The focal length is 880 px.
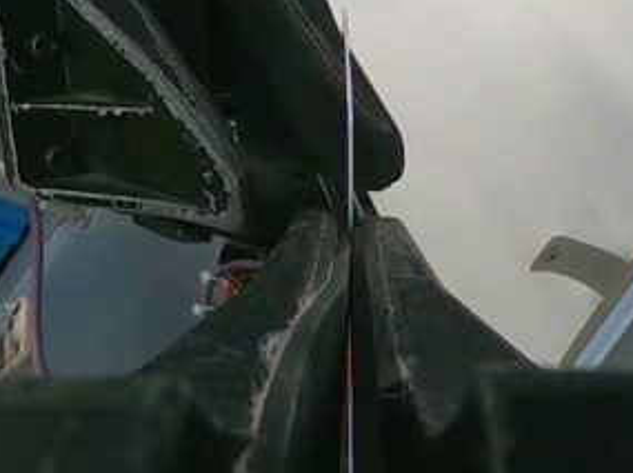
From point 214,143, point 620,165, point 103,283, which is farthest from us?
point 103,283

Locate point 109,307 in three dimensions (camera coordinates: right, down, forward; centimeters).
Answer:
(-18.7, 6.2, 82.4)

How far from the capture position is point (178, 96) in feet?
0.626

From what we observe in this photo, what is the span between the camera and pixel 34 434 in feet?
0.111

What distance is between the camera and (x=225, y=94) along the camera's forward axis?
252mm

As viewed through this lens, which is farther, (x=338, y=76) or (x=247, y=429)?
(x=338, y=76)

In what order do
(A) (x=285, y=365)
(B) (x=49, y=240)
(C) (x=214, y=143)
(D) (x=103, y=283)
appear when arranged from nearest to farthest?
(A) (x=285, y=365) < (C) (x=214, y=143) < (D) (x=103, y=283) < (B) (x=49, y=240)

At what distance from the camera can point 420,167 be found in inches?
21.66

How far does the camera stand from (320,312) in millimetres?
96

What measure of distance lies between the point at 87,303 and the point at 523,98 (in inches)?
20.47

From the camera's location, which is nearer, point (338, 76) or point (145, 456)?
point (145, 456)

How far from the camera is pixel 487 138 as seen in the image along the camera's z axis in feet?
1.674

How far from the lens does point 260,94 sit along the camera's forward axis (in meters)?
0.239

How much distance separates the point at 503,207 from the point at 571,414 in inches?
18.30

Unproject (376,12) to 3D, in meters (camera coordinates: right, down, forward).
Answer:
(0.044, -0.166, 0.630)

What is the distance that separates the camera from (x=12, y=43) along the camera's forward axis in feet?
0.713

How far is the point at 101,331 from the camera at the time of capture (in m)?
0.826

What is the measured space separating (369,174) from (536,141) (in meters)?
0.297

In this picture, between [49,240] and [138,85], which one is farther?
[49,240]

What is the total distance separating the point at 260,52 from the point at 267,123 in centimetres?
2.0

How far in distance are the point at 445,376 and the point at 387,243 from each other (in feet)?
0.141

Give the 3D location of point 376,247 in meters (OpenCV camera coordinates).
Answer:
(0.008, 0.001, 0.120)

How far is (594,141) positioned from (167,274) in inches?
16.53
